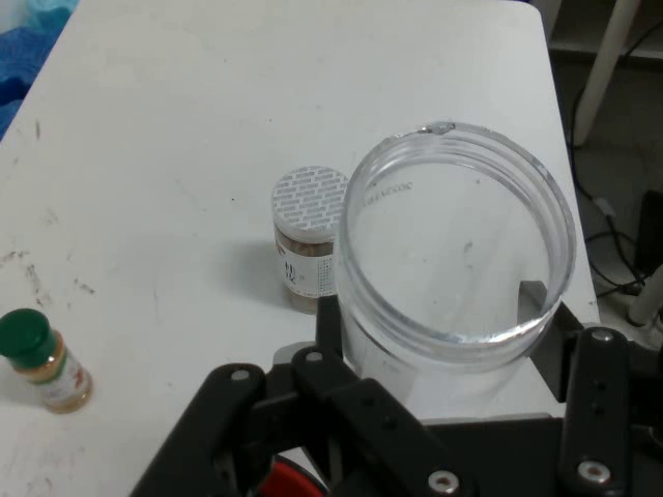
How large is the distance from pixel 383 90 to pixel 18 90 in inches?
19.16

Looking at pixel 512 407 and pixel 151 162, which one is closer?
pixel 512 407

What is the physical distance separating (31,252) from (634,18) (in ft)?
3.81

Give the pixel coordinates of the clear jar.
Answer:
(456,250)

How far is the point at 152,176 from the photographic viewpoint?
0.63 metres

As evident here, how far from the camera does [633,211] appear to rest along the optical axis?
1.31m

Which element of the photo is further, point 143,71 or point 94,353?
point 143,71

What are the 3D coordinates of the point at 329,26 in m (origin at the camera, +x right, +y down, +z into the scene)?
(-0.003, -0.275, 0.778)

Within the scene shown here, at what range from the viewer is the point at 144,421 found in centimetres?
48.2

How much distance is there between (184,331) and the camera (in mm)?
527

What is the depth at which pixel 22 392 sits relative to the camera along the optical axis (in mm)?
496

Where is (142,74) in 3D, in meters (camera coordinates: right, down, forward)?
(-0.218, -0.200, 0.723)

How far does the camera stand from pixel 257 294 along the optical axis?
1.800 ft

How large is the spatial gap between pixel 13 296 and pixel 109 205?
119 millimetres

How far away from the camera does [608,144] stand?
55.84 inches

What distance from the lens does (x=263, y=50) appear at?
0.75m

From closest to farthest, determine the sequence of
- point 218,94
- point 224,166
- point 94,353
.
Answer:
point 94,353 → point 224,166 → point 218,94

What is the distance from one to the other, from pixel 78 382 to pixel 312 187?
22.8 cm
